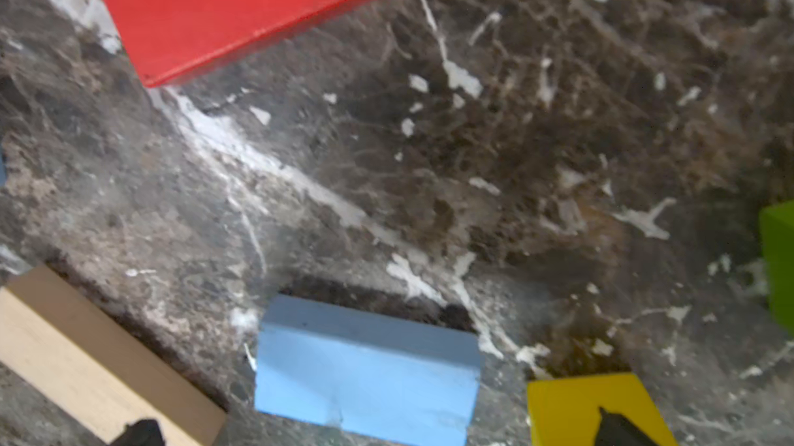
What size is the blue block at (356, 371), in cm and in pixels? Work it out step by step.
Actual span ≈ 6.0 cm
Endpoints: (257, 351), (476, 396)
Span in pixels = √((476 - 257)² + (396 - 351)²) = 224 px
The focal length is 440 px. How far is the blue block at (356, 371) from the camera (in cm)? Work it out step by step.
Depth = focal length × actual span / span in pixels = 440 × 6.0 / 224 = 11.8 cm
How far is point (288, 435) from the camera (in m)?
0.148
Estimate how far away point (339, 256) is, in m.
0.125
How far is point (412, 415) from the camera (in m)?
0.120
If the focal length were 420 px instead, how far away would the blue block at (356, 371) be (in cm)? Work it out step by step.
Depth = focal length × actual span / span in pixels = 420 × 6.0 / 224 = 11.2 cm
